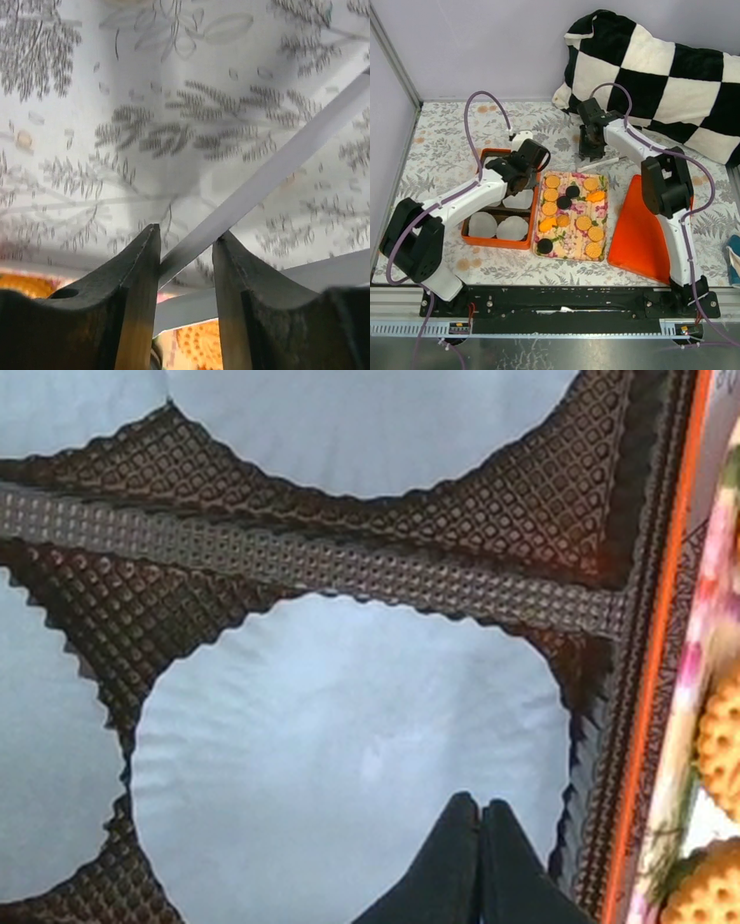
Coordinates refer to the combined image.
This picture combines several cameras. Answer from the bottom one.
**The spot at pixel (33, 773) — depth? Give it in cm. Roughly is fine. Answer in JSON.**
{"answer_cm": 25}

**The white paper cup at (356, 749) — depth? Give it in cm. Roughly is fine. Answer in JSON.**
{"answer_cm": 24}

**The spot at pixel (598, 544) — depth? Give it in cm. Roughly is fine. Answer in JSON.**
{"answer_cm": 23}

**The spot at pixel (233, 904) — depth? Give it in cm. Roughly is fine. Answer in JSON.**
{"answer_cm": 24}

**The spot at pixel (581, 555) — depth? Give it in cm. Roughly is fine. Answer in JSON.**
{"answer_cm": 23}

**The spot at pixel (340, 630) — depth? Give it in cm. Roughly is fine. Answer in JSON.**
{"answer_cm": 23}

